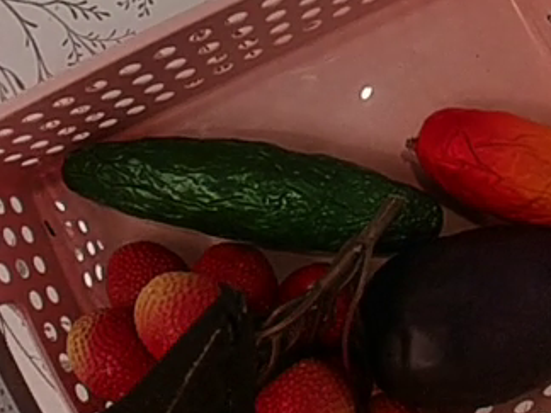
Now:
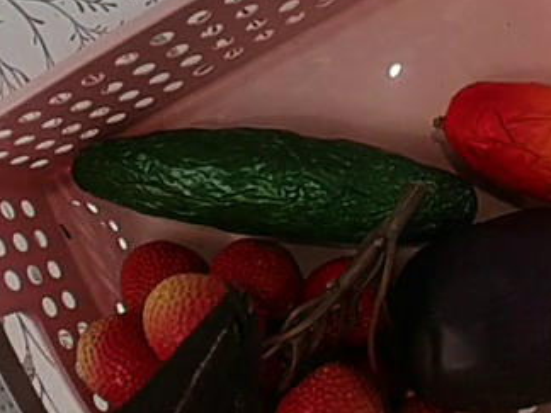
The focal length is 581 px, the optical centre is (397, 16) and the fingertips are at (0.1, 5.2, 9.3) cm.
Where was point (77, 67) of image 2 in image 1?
[84, 74]
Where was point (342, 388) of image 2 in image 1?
[318, 382]
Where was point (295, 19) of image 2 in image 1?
[282, 40]
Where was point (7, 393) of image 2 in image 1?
out of view
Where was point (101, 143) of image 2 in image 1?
[91, 146]
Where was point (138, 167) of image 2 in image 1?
[130, 170]
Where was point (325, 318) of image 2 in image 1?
[303, 318]
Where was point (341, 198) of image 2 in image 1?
[320, 209]
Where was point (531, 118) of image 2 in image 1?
[496, 143]
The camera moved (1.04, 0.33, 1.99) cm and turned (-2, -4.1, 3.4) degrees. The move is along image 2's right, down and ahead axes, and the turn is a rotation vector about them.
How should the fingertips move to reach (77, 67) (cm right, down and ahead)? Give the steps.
In image 1: (84, 74)
Lens distortion: noticeable, but triangulation still works here
Corrected for the turn = (84, 74) rotated by (2, 4.1, -3.4) degrees = (140, 68)
Parallax in x = 140 - 77 = 63 px
Pixels from centre = 140 - 397 = -257 px
Depth = (focal length * move right - pixels from centre * move ahead) / parallax = (581 * 1.04 - (-257) * 1.99) / 63 = (604.24 - (-511.43)) / 63 = 1115.67 / 63 = 17.7 cm
Right of the camera: about -10.9 cm
Down from the camera: about 1.7 cm
From the fingertips = (right, down, depth) - fingertips = (-10.9, 1.7, 17.7) - (0.1, 5.2, 9.3) = (-11.0, -3.5, 8.4) cm
Is that point where the fingertips would close? no
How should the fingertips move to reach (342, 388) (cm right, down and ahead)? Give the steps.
In image 1: (318, 382)
Lens distortion: noticeable, but triangulation still works here
Corrected for the turn = (318, 382) rotated by (2, 4.1, -3.4) degrees = (382, 355)
Parallax in x = 382 - 342 = 40 px
Pixels from centre = 382 - 397 = -15 px
Depth = (focal length * move right - pixels from centre * move ahead) / parallax = (581 * 1.04 - (-15) * 1.99) / 40 = (604.24 - (-29.85)) / 40 = 634.09 / 40 = 15.9 cm
Right of the camera: about -1.7 cm
Down from the camera: about 11.9 cm
From the fingertips = (right, down, depth) - fingertips = (-1.7, 11.9, 15.9) - (0.1, 5.2, 9.3) = (-1.8, 6.7, 6.6) cm
Is that point where the fingertips would close? no
